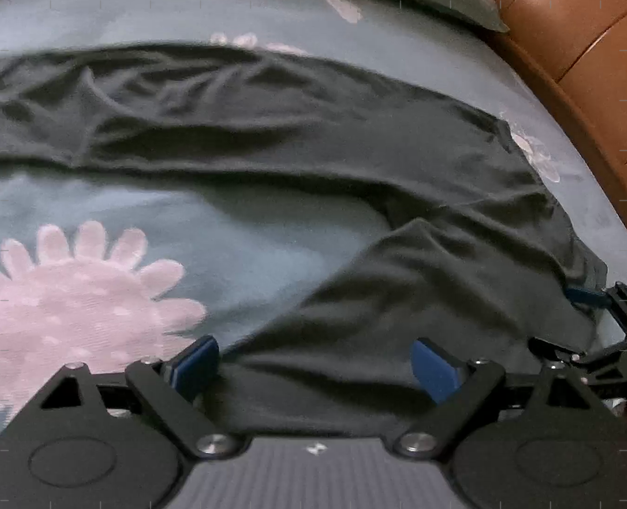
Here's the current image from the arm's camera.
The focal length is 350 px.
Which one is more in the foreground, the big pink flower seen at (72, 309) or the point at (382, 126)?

the big pink flower seen at (72, 309)

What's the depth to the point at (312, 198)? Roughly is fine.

231 mm

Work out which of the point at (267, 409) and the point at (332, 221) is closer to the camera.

the point at (267, 409)

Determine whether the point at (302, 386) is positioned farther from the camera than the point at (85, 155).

nope

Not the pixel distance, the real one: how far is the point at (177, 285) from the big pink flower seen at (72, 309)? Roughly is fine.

59 mm

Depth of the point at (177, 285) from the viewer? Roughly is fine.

172 mm

